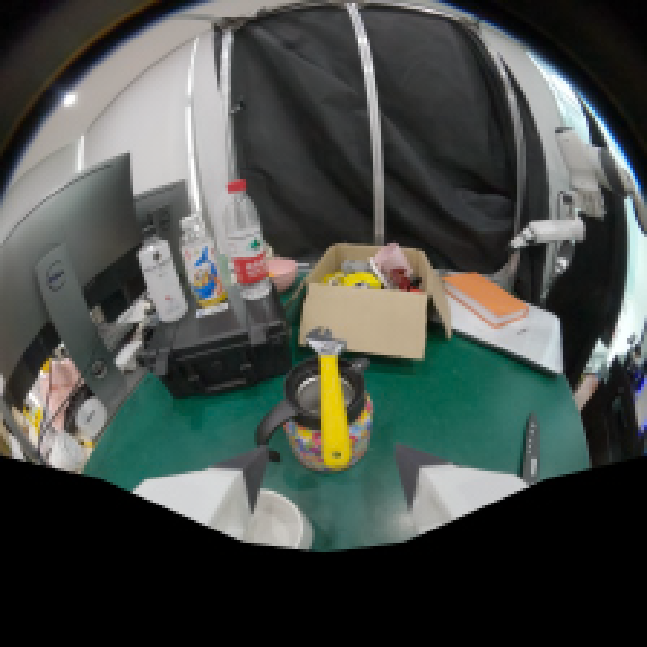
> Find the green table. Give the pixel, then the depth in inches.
[463, 420], 13.7 in
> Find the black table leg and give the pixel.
I can't spot any black table leg.
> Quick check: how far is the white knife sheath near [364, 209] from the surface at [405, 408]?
I can't tell, because I don't see any white knife sheath.
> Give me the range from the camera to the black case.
Close to 15.2 in.
